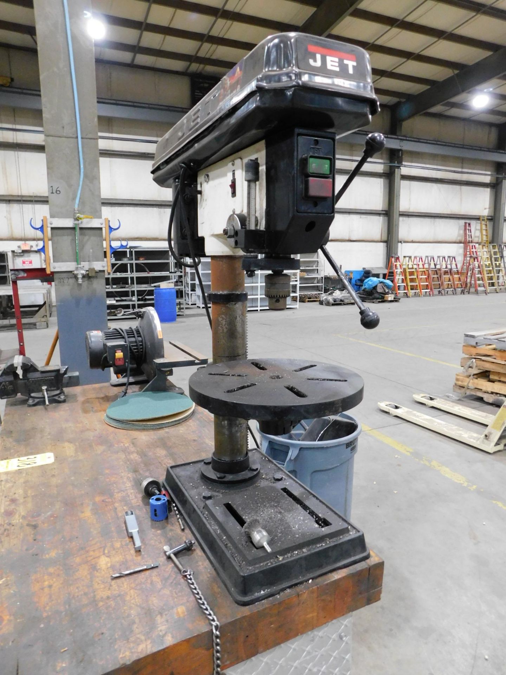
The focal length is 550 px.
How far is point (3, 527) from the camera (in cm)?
119.8
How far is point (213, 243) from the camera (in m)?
1.383
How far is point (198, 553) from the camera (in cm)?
110.8
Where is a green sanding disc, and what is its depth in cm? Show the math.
Position in the image: (151, 422)
Edge pixels: (110, 426), (191, 416)
Span in the image = √((191 − 110)² + (426 − 416)²) = 82 px
Actual span ≈ 26.5 cm
Distance = focal length × actual span / span in the image = 550 × 26.5 / 82 = 177.7 cm
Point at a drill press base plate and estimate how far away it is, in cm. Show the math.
Position in the image: (278, 515)
Edge pixels: (164, 484), (359, 561)
Span in the image = √((359 − 164)² + (561 − 484)²) = 210 px
Actual span ≈ 41.6 cm
Distance = focal length × actual span / span in the image = 550 × 41.6 / 210 = 109.0 cm
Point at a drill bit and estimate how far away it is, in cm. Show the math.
Position in the image: (134, 570)
Edge pixels: (110, 577), (157, 564)
Span in the image = √((157 − 110)² + (577 − 564)²) = 49 px
Actual span ≈ 9.4 cm
Distance = focal length × actual span / span in the image = 550 × 9.4 / 49 = 105.5 cm
